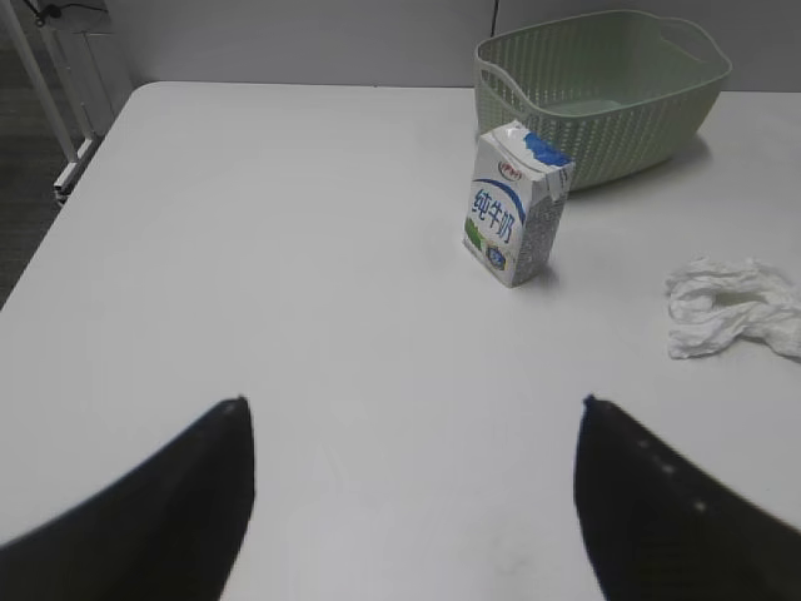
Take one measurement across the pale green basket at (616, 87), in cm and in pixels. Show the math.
Actual span ≈ 22.0 cm
Edge pixels: (479, 122), (729, 71)
Apparent span = √((729 - 479)² + (122 - 71)²) = 255 px
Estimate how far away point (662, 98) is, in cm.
49.5
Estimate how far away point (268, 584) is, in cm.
32.9
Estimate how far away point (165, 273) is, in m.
0.480
